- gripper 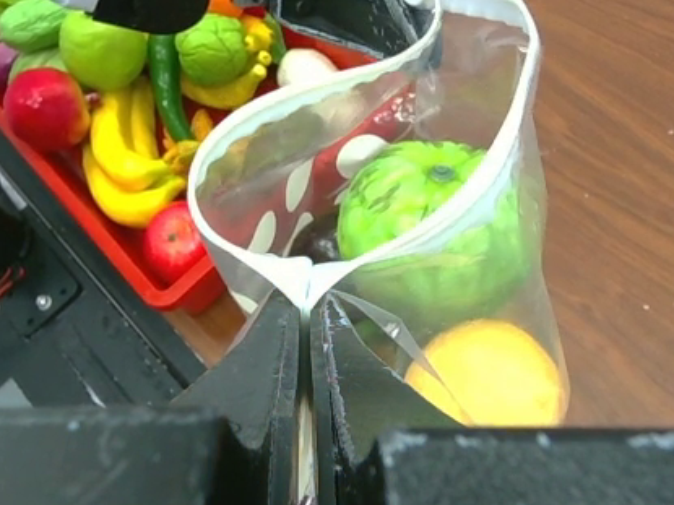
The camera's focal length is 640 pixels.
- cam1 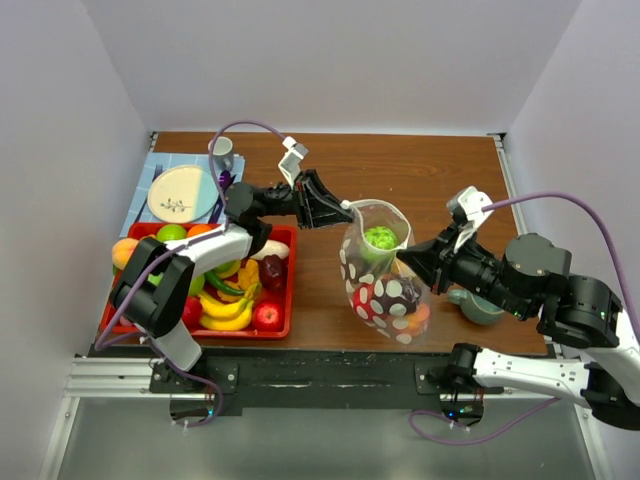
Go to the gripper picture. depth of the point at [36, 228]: 63.0 centimeters
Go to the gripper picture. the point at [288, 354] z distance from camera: 10.4 centimeters
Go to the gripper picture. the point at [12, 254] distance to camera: 59.1 centimeters
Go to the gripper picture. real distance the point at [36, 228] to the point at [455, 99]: 52.4 centimeters
